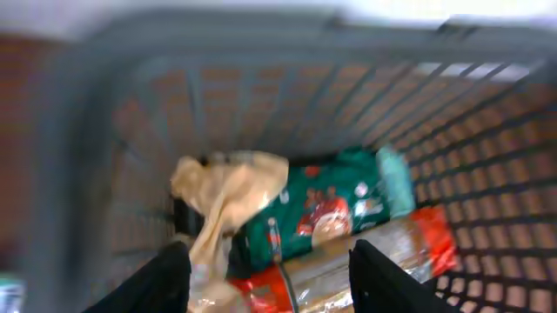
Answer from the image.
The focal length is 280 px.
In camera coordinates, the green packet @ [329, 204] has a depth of 0.327 m.
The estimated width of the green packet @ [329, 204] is 0.092 m.
